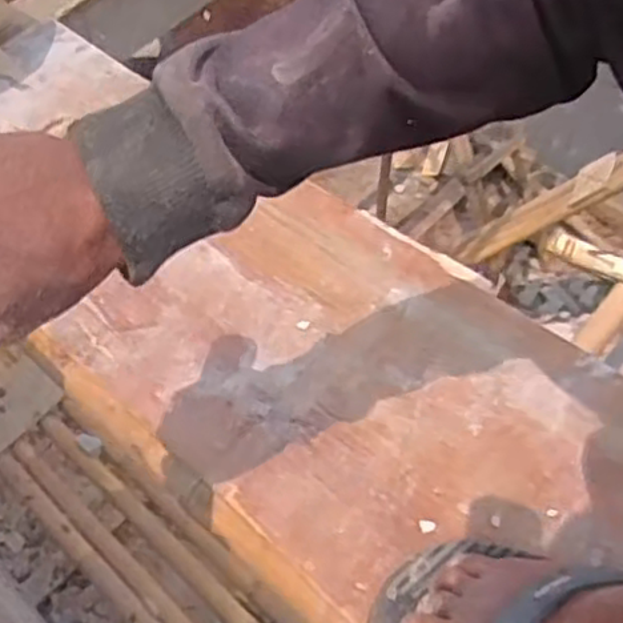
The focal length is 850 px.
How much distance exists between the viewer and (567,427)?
710 millimetres

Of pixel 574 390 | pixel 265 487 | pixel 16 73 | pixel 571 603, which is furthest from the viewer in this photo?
pixel 16 73

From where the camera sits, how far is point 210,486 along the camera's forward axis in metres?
0.67

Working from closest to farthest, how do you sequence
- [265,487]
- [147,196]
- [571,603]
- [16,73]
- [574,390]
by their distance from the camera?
[147,196] → [571,603] → [265,487] → [574,390] → [16,73]

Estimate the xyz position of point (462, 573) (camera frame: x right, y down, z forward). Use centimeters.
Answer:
(9.7, 17.1, 61.6)

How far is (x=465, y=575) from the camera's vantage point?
61.6cm

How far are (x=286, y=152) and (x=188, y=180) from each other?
41 millimetres

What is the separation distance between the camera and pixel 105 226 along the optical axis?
1.058 ft

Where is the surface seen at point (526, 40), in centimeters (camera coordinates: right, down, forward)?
(8.2, -10.4, 32.8)

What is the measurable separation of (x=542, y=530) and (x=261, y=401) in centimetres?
22.3

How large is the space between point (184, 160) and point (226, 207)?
2.7 centimetres

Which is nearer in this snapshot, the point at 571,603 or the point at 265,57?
the point at 265,57

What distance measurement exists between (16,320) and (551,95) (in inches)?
9.28

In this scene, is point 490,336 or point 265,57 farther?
point 490,336

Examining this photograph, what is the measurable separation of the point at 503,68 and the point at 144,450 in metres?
0.47

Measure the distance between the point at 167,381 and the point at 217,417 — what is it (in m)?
0.05

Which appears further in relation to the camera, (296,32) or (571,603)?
(571,603)

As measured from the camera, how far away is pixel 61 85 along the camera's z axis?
915mm

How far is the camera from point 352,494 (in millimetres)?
672

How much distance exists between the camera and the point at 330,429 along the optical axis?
69.3 cm

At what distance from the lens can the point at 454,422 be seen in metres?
0.71

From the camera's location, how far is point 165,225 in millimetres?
326

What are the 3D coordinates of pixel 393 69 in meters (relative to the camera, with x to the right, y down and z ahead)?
(0.031, -0.093, 0.324)
